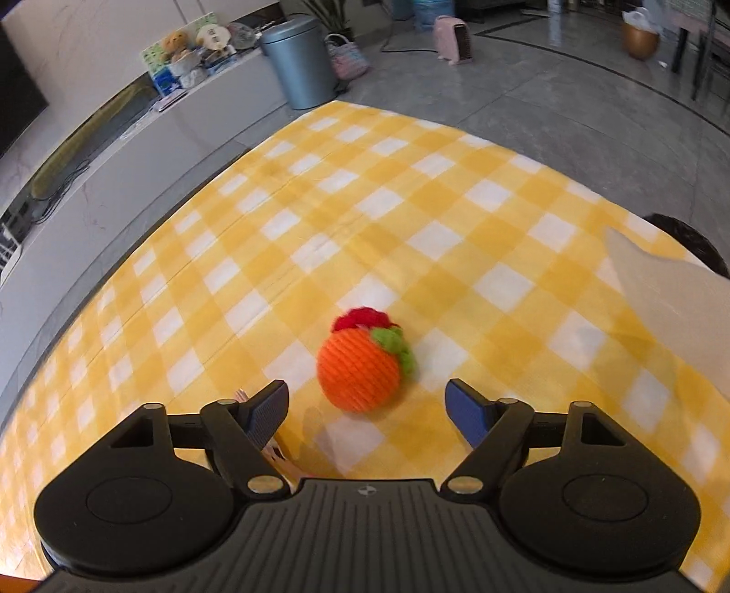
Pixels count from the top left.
Prompt: So if the orange knitted ball near (x=358, y=375) were to go to where the yellow-and-white checked cloth near (x=480, y=250) is, what's that move in the camera's left/right, up/down and forward/back?
Response: Right: 72 mm, up: 63 mm, forward: 61 mm.

Prompt: Considering only width, is the orange knitted ball too wide to pass between fingers opened to 20 mm?
Response: Yes.

